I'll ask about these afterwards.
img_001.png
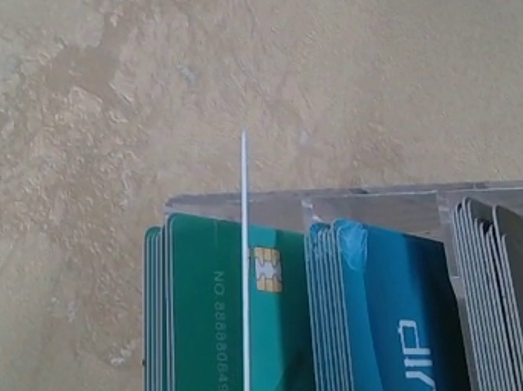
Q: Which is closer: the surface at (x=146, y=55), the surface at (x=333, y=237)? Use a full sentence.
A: Checking the surface at (x=146, y=55) against the surface at (x=333, y=237), the one with less depth is the surface at (x=333, y=237).
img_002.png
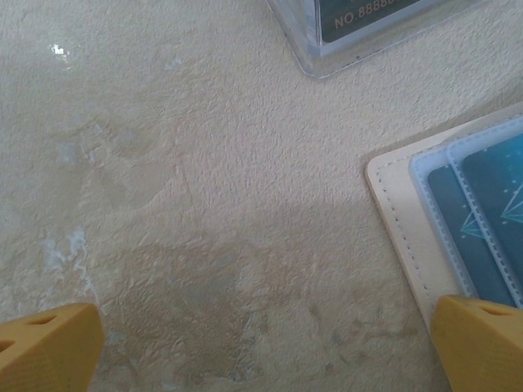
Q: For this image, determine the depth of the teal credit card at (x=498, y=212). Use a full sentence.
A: Relative to the camera, the teal credit card at (x=498, y=212) sits at a depth of 9.3cm.
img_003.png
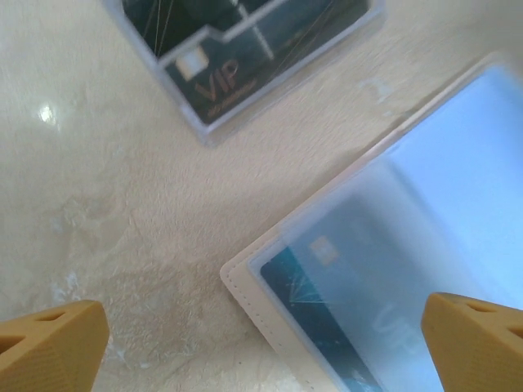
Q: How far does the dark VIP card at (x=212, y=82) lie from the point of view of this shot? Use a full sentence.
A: Measured from the camera, the dark VIP card at (x=212, y=82) is 12.9cm away.
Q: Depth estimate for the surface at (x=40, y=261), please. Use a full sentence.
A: Relative to the camera, the surface at (x=40, y=261) sits at a depth of 15.0cm.
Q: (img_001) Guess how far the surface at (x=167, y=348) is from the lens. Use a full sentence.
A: The estimated depth of the surface at (x=167, y=348) from the camera is 12.5cm.
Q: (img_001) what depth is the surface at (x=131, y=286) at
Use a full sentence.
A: The distance between the lens and the surface at (x=131, y=286) is 20.5cm.
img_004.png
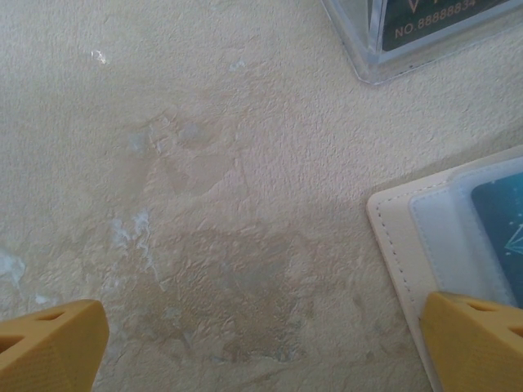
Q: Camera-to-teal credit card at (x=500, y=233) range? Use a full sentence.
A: The image puts the teal credit card at (x=500, y=233) at a depth of 9.5cm.
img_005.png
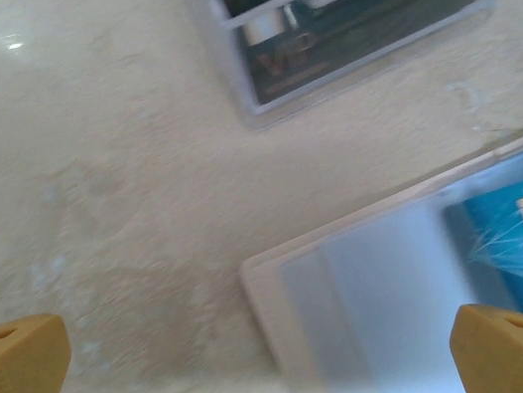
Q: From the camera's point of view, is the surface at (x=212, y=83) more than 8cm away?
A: Yes.
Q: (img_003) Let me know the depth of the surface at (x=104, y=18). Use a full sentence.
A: From the look of it, the surface at (x=104, y=18) is 16.4cm from the camera.
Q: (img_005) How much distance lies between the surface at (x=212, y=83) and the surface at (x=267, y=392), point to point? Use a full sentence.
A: As the crow flies, the surface at (x=212, y=83) to the surface at (x=267, y=392) is 11.5cm.
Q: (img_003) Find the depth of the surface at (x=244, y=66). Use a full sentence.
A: The camera sees the surface at (x=244, y=66) at a depth of 13.1cm.
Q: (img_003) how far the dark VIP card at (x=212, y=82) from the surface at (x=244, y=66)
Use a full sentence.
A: A straight line from the dark VIP card at (x=212, y=82) to the surface at (x=244, y=66) would be 1.5cm long.
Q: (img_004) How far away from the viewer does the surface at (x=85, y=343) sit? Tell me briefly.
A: The surface at (x=85, y=343) lies at roughly 8.5cm from the camera.
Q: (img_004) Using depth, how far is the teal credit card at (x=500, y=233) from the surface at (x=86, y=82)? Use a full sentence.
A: Measured in 3D, the distance from the teal credit card at (x=500, y=233) to the surface at (x=86, y=82) is 14.8cm.
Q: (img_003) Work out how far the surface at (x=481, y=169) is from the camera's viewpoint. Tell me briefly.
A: The surface at (x=481, y=169) lies at roughly 13.5cm from the camera.
